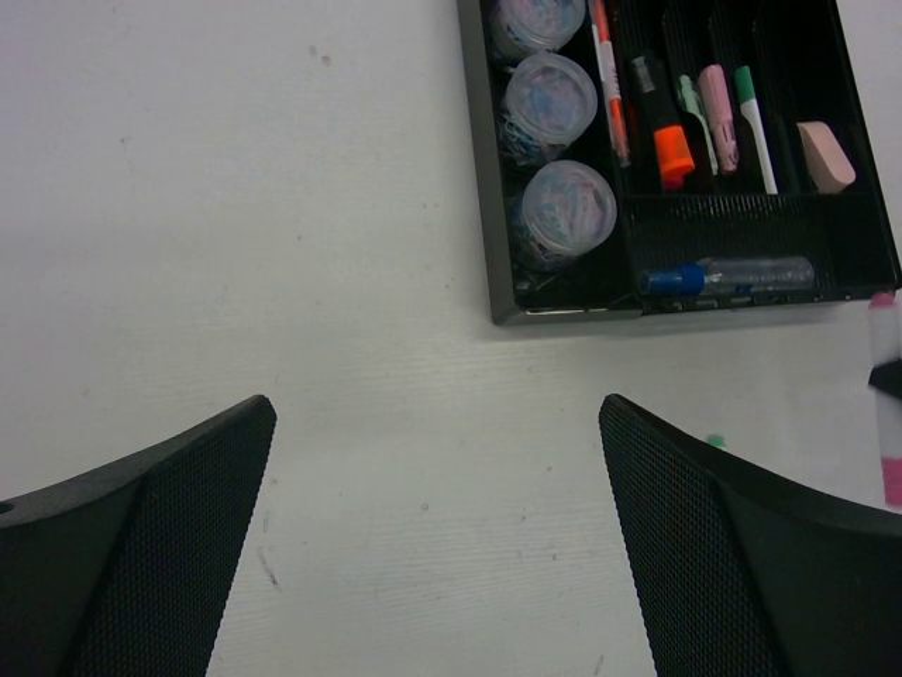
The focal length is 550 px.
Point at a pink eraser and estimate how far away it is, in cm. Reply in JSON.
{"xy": [832, 169], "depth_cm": 40.5}
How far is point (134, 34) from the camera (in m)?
0.356
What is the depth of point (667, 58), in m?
0.432
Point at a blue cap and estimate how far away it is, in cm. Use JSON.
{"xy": [684, 281], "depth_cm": 37.7}
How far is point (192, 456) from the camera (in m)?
0.108
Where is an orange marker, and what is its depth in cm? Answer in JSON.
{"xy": [599, 43], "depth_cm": 42.3}
